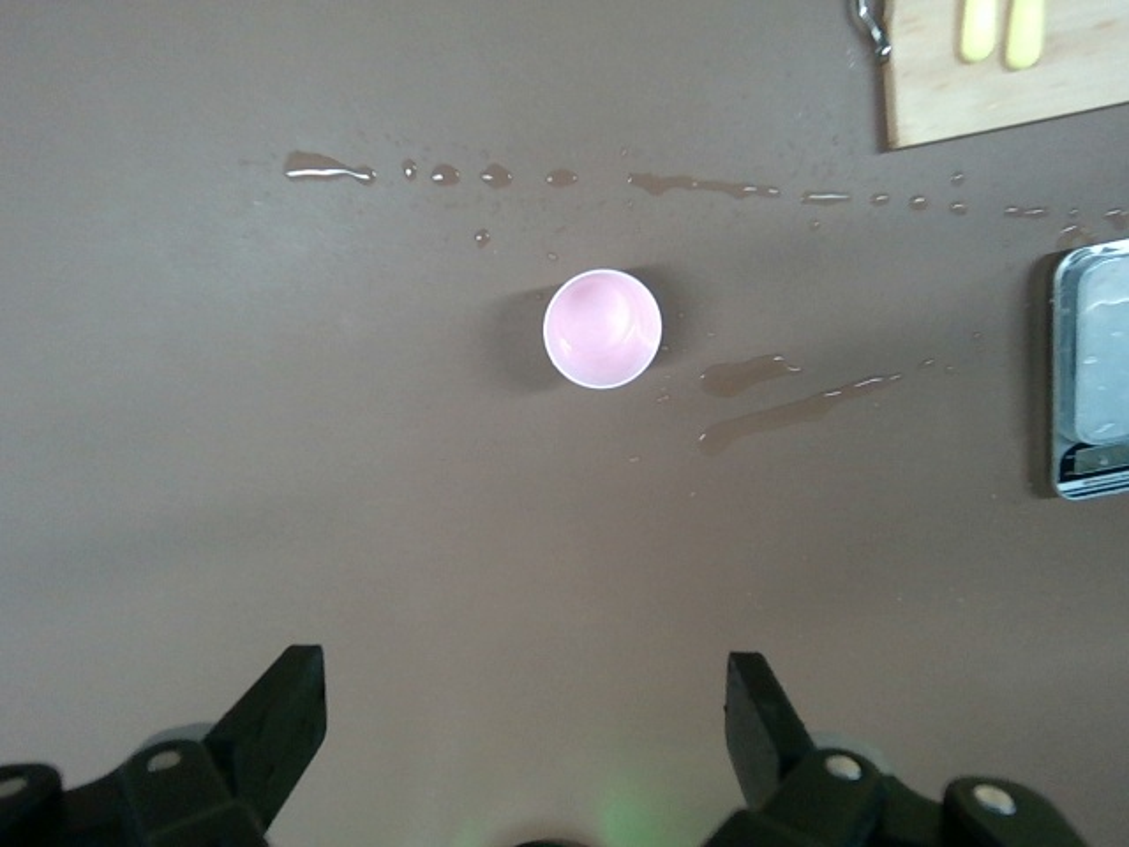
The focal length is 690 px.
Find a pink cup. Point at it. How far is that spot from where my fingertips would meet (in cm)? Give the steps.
Where the fingertips would meet: pixel (527, 689), depth ≈ 16.4 cm
Pink cup: pixel (602, 318), depth ≈ 49.5 cm
Forward = object depth - fingertip depth = 49.5 - 16.4 = 33.1 cm
Right of the fingertips ≈ 3.4 cm
Down from the fingertips ≈ -14.4 cm
Straight-line distance = sqrt(forward^2 + right^2 + down^2) = sqrt(33.1^2 + 3.4^2 + (-14.4)^2) = 36.3 cm
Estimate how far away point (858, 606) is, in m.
0.60
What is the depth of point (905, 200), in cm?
50.5
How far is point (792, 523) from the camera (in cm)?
57.7
